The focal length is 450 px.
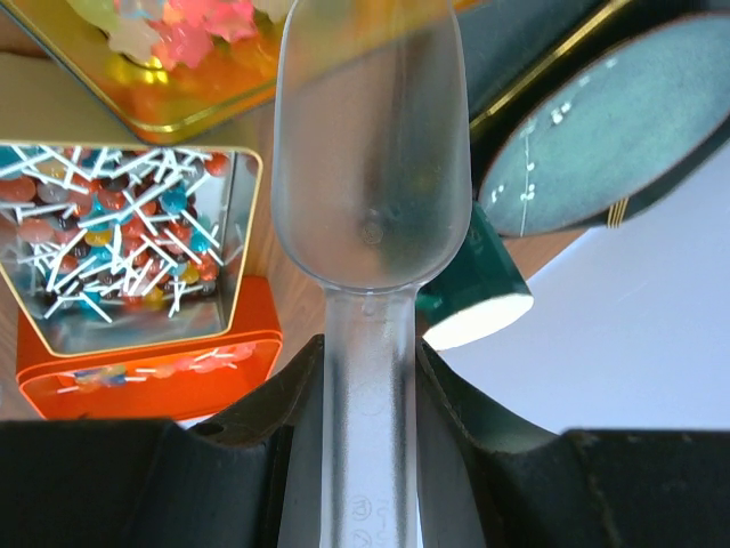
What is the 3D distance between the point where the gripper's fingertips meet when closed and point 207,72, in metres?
0.135

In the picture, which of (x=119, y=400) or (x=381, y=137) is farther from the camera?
(x=119, y=400)

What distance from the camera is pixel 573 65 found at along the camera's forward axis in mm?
269

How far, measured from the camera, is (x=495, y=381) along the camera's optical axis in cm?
68.7

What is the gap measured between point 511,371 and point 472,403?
614mm

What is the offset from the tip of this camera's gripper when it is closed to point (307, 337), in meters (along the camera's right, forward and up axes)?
(-0.079, 0.391, -0.049)

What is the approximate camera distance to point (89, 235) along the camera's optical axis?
259 millimetres

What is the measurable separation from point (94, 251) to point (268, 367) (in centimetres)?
19.5

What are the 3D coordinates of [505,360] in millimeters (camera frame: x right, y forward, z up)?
(196, 666, -117)

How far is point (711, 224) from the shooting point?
0.429 metres

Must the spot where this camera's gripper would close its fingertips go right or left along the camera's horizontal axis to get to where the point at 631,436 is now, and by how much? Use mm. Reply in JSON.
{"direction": "right", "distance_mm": 20}

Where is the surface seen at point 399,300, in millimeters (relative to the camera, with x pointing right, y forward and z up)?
(7, 121, -5)

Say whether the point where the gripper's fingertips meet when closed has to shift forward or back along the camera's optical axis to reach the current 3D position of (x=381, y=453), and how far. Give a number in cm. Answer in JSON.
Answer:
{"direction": "back", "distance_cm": 3.5}

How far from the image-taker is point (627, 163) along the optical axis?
39.1cm

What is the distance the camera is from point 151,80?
0.186 m

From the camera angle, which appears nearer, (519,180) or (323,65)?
(323,65)

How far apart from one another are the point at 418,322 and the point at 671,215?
1.100 feet

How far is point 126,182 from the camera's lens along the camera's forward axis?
235mm

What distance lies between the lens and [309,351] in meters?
0.117

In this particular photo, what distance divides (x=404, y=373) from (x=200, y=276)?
0.252m

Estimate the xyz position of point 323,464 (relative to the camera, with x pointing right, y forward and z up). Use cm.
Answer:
(-1.1, 10.1, -4.1)

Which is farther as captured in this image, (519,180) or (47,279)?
(519,180)

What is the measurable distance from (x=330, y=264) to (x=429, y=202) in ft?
0.101

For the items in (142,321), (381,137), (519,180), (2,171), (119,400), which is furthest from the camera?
(119,400)

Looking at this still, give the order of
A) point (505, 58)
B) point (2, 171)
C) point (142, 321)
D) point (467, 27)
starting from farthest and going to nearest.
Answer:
point (142, 321) → point (505, 58) → point (467, 27) → point (2, 171)

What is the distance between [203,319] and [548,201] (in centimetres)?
31.2

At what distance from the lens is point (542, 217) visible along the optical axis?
0.414m
